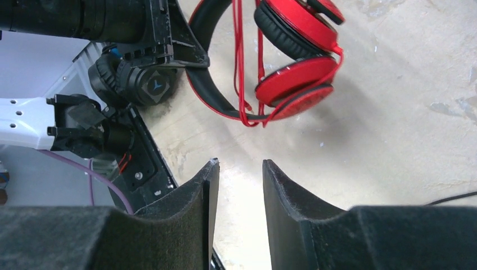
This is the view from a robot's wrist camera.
Suppose the small black headphones seen at column 125, row 84 leans over sideways onto the red headphones seen at column 295, row 87. Which side of the small black headphones seen at column 125, row 84 should be propped, right or left, camera's view?

right

Which way, right or left, should a helper shove the small black headphones seen at column 125, row 84, as seen by the camera, so the gap between it and the gripper shrinks?

right

Suppose someone stood far beyond both objects, looking straight back toward the camera. Which would be farther from them, the small black headphones seen at column 125, row 84 or the red headphones seen at column 295, row 87?

the red headphones

